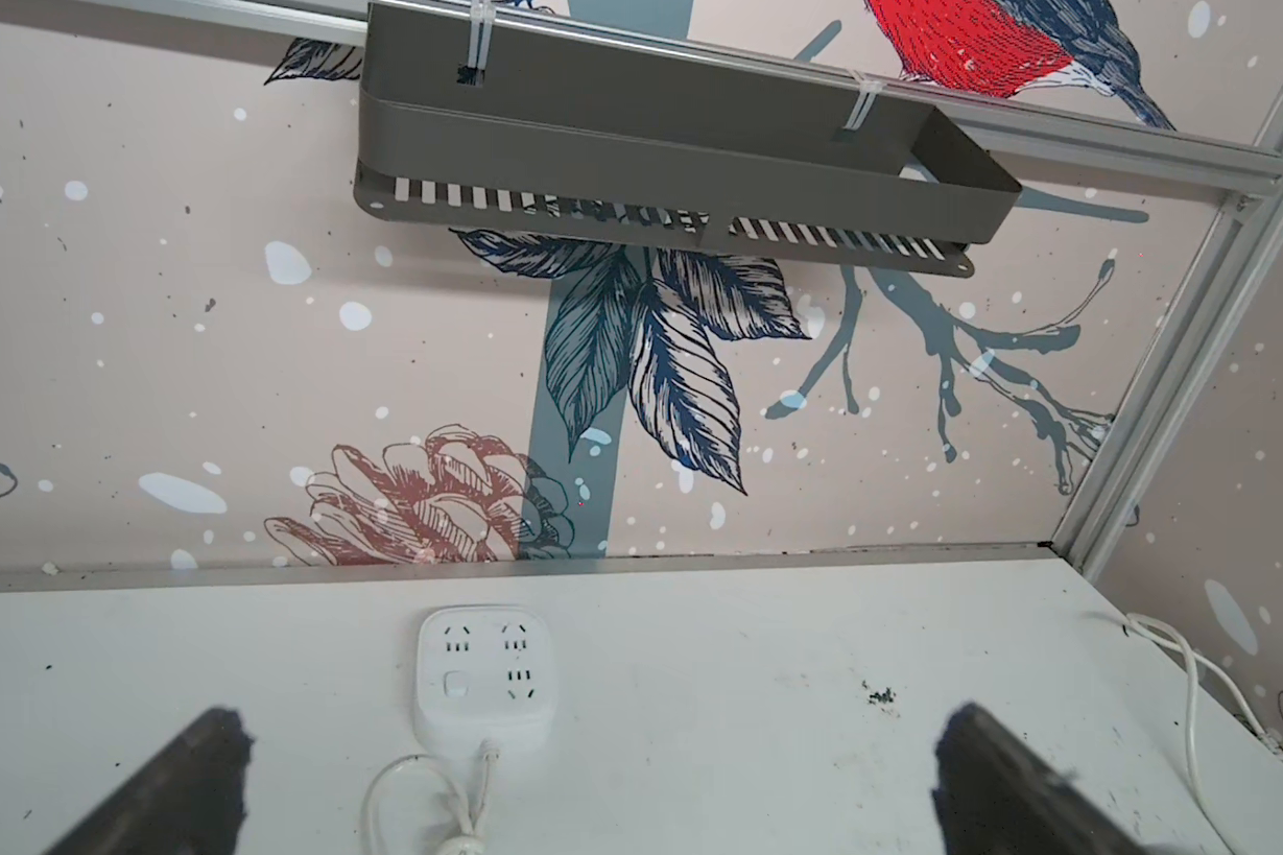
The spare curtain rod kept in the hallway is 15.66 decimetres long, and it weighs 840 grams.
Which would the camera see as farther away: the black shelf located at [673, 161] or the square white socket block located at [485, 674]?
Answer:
square white socket block
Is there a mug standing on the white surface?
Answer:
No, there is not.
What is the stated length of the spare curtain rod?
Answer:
15.66 decimetres
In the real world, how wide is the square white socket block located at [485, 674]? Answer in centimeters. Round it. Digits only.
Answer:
10
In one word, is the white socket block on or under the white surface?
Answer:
On
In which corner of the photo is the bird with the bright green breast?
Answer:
The bird's breast is red, not green.
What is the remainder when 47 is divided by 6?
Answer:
The remainder is 5.
